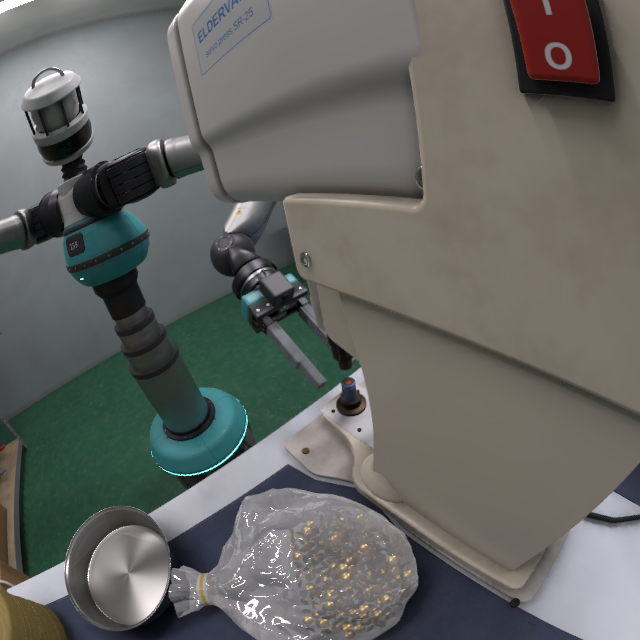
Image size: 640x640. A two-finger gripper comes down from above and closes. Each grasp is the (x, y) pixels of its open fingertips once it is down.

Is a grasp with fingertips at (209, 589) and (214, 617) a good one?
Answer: No

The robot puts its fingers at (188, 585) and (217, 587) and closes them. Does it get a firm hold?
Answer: No

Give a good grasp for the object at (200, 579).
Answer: [[195, 596], [230, 601]]

